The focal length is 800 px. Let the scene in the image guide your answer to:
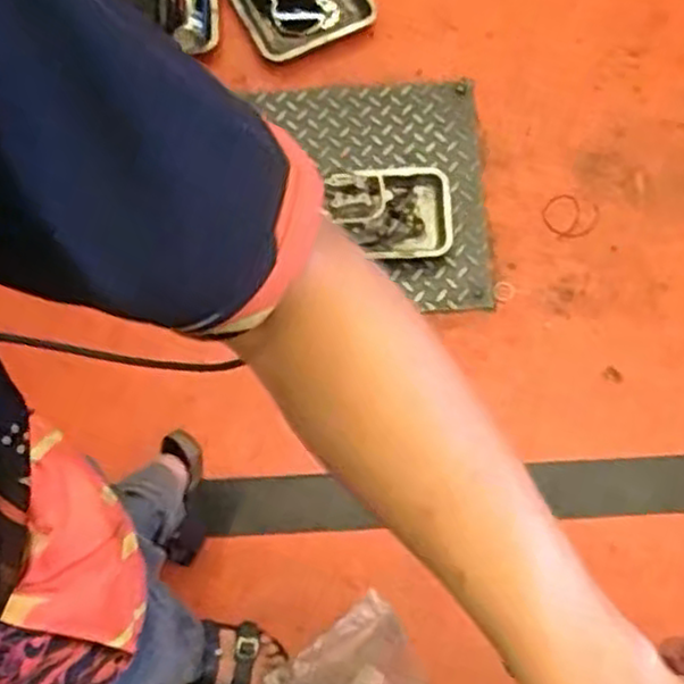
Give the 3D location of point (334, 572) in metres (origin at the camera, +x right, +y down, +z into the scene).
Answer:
(-0.013, 0.390, 1.340)

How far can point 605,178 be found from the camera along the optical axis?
161.1 centimetres

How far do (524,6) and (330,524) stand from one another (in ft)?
3.703

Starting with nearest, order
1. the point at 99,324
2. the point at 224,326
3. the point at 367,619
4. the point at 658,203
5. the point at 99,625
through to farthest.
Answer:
1. the point at 224,326
2. the point at 99,625
3. the point at 367,619
4. the point at 99,324
5. the point at 658,203

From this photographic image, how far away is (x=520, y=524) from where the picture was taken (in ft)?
1.054

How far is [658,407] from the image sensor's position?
56.24 inches

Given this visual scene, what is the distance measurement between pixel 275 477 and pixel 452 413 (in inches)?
45.48

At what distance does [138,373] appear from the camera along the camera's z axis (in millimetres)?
1506

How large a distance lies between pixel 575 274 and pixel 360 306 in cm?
129.8

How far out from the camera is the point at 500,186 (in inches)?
63.79

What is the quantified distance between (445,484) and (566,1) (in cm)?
161.1

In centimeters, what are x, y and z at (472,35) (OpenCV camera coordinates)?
(28.0, -65.5, 174.1)

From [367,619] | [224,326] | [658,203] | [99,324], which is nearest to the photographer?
[224,326]

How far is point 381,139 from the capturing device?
166.3 cm

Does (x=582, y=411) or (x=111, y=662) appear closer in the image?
(x=111, y=662)

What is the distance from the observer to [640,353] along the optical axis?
4.821 ft

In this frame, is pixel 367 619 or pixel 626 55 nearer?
pixel 367 619

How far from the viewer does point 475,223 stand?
1593 mm

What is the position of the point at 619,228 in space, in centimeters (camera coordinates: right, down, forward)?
(55.1, -22.4, 157.8)

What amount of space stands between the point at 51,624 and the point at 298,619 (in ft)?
2.975

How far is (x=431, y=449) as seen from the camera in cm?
32.4

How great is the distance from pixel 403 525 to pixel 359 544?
1057 millimetres

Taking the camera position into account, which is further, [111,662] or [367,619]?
[367,619]
